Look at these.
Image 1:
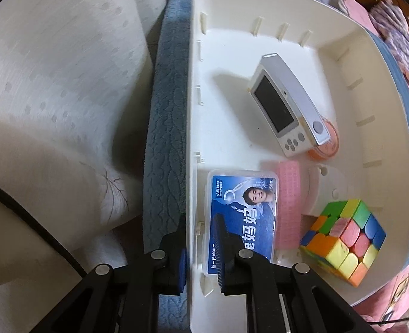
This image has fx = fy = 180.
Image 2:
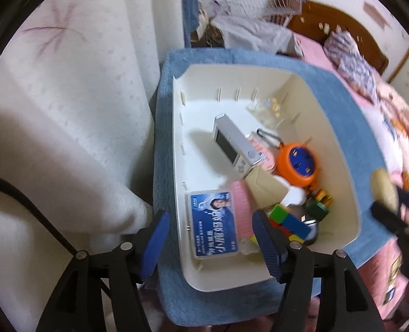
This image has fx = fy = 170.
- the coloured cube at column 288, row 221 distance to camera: 195 mm.
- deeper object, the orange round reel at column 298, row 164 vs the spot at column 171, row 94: The spot at column 171, row 94.
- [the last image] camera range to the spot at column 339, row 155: 189 mm.
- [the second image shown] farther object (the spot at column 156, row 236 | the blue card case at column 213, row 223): The blue card case at column 213, row 223.
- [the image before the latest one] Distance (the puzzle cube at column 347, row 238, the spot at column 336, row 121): 408 mm.
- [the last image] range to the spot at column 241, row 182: 239 mm.
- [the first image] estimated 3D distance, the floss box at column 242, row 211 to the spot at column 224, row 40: 533 mm.
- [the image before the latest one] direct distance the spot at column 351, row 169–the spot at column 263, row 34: 553 mm.
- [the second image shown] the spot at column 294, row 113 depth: 284 mm.
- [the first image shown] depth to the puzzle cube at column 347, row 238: 251 mm.
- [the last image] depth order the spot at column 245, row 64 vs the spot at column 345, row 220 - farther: The spot at column 245, row 64.
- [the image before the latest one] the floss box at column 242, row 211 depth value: 345 mm.
